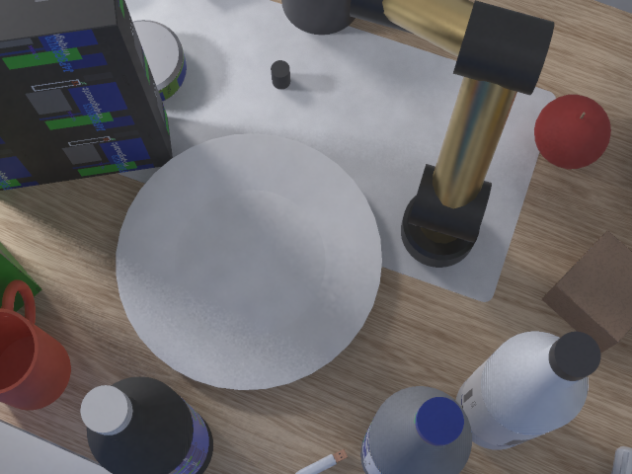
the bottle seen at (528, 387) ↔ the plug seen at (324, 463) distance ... 26 cm
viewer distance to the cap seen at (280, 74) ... 97 cm
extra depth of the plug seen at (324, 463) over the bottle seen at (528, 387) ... 19 cm
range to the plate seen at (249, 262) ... 94 cm
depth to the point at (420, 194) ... 84 cm
